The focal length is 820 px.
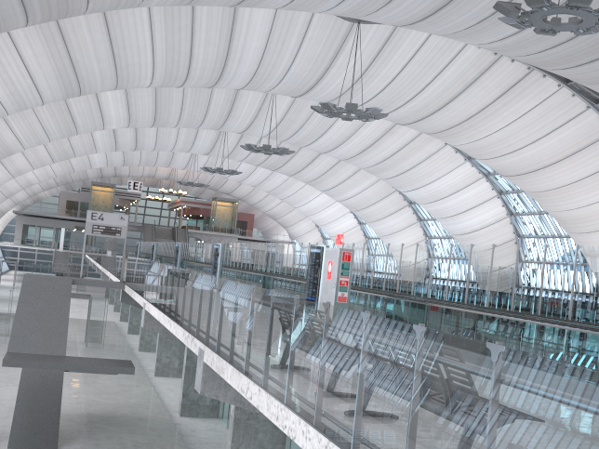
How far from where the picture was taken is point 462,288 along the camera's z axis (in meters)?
18.0

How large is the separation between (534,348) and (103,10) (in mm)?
24529

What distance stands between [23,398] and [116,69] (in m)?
22.8

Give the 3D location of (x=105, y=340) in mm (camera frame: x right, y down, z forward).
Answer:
(-12873, 7732, 54727)

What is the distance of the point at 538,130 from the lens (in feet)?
164

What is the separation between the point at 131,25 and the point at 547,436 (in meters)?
41.0

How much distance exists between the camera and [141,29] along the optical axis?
139 ft

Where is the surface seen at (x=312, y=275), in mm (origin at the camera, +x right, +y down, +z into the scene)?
(321, 1214, 19491)

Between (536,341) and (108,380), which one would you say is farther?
(108,380)

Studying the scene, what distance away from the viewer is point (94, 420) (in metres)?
29.5

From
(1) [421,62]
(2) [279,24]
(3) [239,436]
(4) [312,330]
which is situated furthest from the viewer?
(1) [421,62]

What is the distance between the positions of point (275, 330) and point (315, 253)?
11014 mm

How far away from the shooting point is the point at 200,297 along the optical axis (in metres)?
13.4

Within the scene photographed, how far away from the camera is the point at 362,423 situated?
5859 mm

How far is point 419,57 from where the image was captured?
45828 mm

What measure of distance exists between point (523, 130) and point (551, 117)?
6.60ft

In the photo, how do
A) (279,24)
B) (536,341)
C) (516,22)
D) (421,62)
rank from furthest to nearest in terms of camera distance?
1. (421,62)
2. (279,24)
3. (516,22)
4. (536,341)

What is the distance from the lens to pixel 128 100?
2419 inches

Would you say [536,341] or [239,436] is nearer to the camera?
[536,341]

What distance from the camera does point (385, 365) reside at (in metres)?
5.57

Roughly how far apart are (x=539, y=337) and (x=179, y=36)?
34.6 m

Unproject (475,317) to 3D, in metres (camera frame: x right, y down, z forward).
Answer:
(3.05, 1.61, 14.18)

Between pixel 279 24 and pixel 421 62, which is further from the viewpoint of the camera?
pixel 421 62
